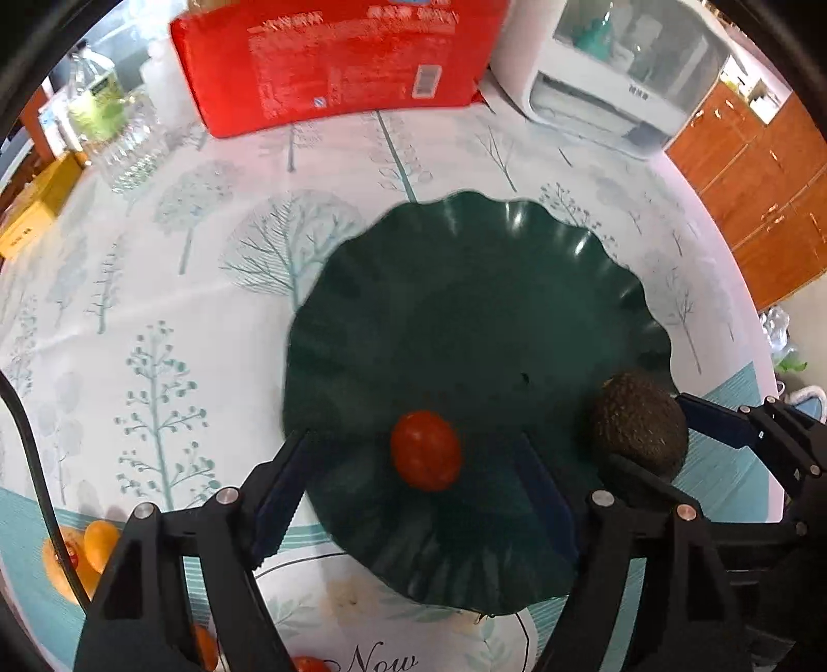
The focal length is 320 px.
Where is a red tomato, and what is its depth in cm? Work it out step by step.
Position in the image: (426, 451)
Endpoints: (392, 460), (459, 443)
Span in the image = √((459 − 392)² + (460 − 443)²) = 69 px
Real span ≈ 3.0 cm
Depth = focal length × real span / span in the image = 320 × 3.0 / 69 = 13.9 cm
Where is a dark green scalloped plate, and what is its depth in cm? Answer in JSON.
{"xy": [495, 316], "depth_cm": 17.9}
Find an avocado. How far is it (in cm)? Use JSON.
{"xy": [639, 423], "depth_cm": 12.0}
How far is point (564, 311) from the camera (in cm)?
18.5
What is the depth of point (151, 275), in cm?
16.8
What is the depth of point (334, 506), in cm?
12.3
